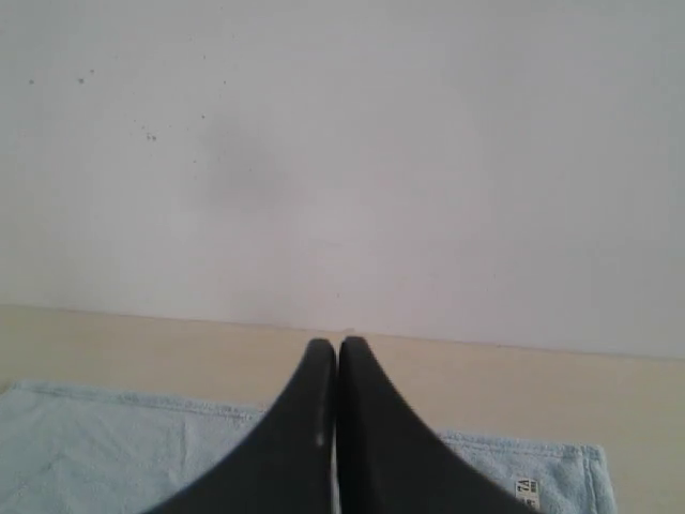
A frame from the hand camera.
### So how far away from us is the towel at 108,450 in this picture, in centimetres? No need to be exact.
61 centimetres

### So how far away from us is the tag at 524,490 in this picture, in centimetres? No need to be exact.
51 centimetres

### So how far away from us is the surface at 244,102 in this picture, in centimetres? No need to be exact.
67 centimetres

### So how far away from us is the surface at 645,464 in this picture, in centimetres? No need to be exact.
54 centimetres

### So how far away from us is the surface at 178,359 in this picture, in centimetres? No need to be exact.
77 centimetres

### So how far away from us is the surface at 85,484 in this picture, in centimetres? No need to be exact.
56 centimetres

